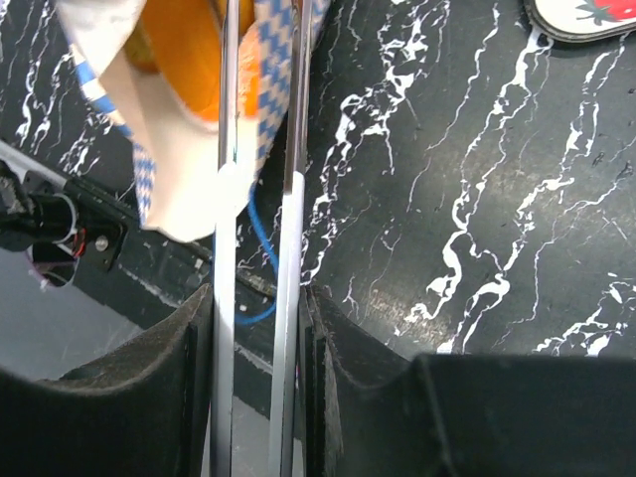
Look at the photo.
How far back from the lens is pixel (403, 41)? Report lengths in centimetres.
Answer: Close to 42.1 cm.
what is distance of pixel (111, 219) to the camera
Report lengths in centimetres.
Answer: It's about 53.5 cm away.
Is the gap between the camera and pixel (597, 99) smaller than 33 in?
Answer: Yes
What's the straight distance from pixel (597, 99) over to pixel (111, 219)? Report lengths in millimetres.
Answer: Estimated: 529 mm.
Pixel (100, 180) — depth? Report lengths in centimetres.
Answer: I'd say 54.3 cm.
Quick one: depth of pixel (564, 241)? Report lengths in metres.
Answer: 0.379 m, roughly.
